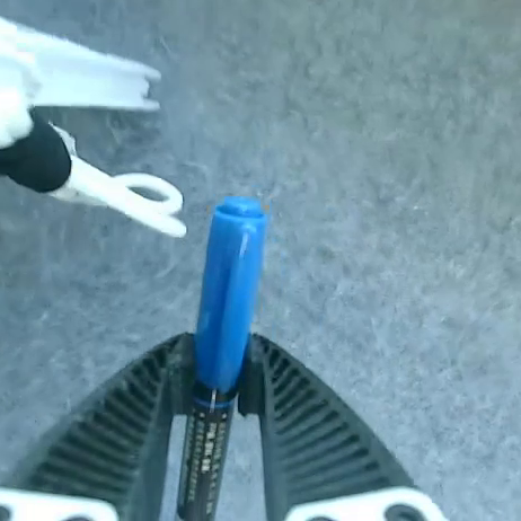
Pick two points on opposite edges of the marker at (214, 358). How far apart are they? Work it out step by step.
Actual size: about 1.2 cm
Edges: (195, 356), (243, 363)
Apparent size = sqrt((243 - 195)^2 + (363 - 356)^2) = 49 px
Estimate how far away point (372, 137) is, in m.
0.295
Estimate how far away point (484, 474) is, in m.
0.287
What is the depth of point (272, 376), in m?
0.112
